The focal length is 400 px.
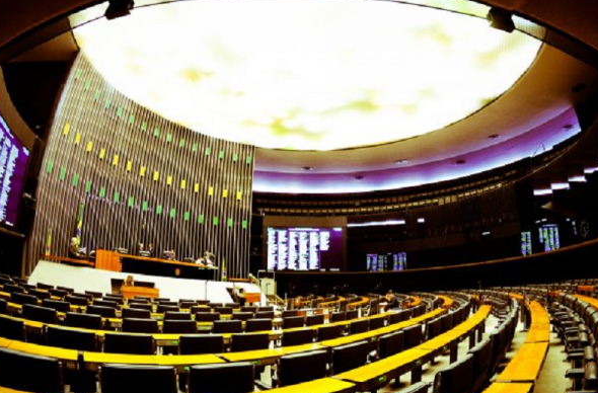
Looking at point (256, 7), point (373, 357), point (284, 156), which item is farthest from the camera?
point (284, 156)

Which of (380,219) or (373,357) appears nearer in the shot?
(373,357)

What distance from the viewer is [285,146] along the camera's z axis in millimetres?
19216

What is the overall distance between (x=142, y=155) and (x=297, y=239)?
9.24 m

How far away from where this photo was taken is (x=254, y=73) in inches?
526

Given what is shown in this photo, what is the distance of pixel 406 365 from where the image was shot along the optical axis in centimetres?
324

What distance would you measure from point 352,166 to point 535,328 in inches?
694

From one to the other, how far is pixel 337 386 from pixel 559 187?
644 inches

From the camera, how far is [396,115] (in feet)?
51.9

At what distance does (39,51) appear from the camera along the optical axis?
11.4 metres

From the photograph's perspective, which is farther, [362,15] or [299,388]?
[362,15]

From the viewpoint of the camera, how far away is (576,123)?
15362 mm

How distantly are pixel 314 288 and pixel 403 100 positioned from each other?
35.7 feet

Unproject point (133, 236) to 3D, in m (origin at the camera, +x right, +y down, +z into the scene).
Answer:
(-6.08, 1.47, 14.88)

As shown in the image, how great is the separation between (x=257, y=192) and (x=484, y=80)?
13.8 metres

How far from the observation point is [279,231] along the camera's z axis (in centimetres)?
2130

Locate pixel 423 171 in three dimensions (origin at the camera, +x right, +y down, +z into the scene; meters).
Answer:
(7.01, -1.40, 22.02)

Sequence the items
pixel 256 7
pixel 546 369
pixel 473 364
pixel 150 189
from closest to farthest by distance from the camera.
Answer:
pixel 473 364, pixel 546 369, pixel 256 7, pixel 150 189

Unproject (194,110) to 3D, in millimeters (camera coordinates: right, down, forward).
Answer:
(-4214, -3458, 16191)

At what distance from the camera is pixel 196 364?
3.08 meters

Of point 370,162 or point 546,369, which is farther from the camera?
point 370,162

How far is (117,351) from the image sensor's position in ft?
11.8

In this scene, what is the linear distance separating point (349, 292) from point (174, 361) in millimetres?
19111
